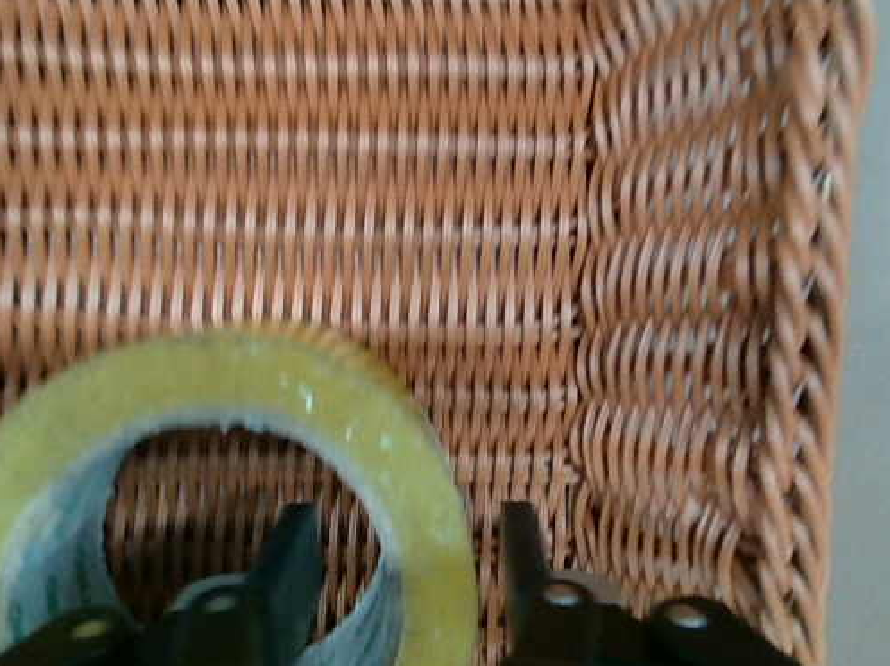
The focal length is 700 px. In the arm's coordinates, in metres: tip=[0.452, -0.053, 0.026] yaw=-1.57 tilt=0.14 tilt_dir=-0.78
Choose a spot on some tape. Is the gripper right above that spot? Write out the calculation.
Tape: at (9, 552)
Where the gripper would land: (408, 539)
Error right in the picture ≈ -0.079 m
Error up in the picture ≈ 0.009 m
Picture right, in the arm's axes = (cos(yaw), sin(yaw)) = (cos(-1.57), sin(-1.57)) = (0.001, -1.000)
Picture up, in the arm's axes = (-sin(yaw), cos(yaw)) = (1.000, 0.001)
Move = error right * picture right + error up * picture up = -0.079 * (0.001, -1.000) + 0.009 * (1.000, 0.001) = (0.009, 0.079) m
New position = tip + move = (0.452, -0.053) + (0.009, 0.079) = (0.461, 0.026) m
Length of the move = sqrt(0.009^2 + 0.079^2) = 0.080 m
Lined up (within 0.02 m)? 0.080 >= 0.02, so no
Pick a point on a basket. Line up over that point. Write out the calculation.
Basket: at (504, 119)
Where the gripper would land: (408, 539)
Error right in the picture ≈ 0.027 m
Error up in the picture ≈ 0.104 m
Picture right, in the arm's axes = (cos(yaw), sin(yaw)) = (cos(-1.57), sin(-1.57)) = (0.001, -1.000)
Picture up, in the arm's axes = (-sin(yaw), cos(yaw)) = (1.000, 0.001)
Move = error right * picture right + error up * picture up = 0.027 * (0.001, -1.000) + 0.104 * (1.000, 0.001) = (0.104, -0.027) m
New position = tip + move = (0.452, -0.053) + (0.104, -0.027) = (0.556, -0.080) m
Length of the move = sqrt(0.104^2 + (-0.027)^2) = 0.107 m
Lined up to begin with (within 0.02 m)? 0.107 >= 0.02, so no
